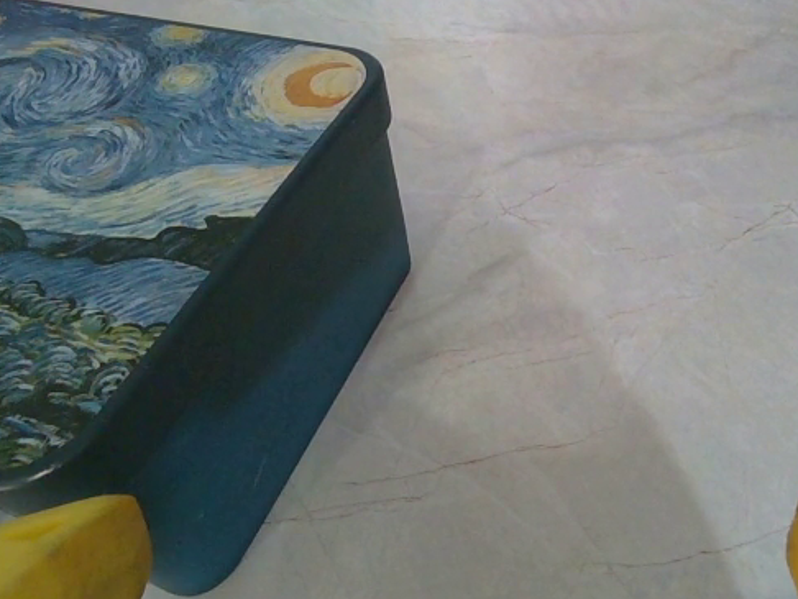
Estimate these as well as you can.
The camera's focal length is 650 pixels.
(1) Please say if the lid seen at (115, 145) is on the left or right of the tool.
Solution: Left.
(2) From what the wrist cam shows, up or down to be dead-on the lid seen at (115, 145)?
Solution: Up.
(3) How far must the end effector move forward until its tips are level with the lid seen at (115, 145)?
Solution: 3.3 inches.
